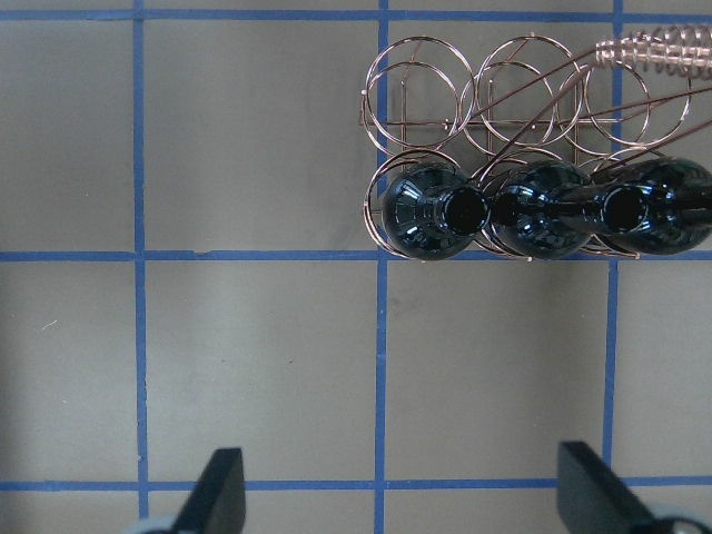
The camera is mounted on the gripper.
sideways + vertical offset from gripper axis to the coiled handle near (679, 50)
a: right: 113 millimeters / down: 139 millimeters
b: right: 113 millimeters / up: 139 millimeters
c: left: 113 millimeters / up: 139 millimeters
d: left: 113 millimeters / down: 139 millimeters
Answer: b: right: 113 millimeters / up: 139 millimeters
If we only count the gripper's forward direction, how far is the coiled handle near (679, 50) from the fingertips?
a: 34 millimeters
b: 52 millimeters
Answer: b: 52 millimeters
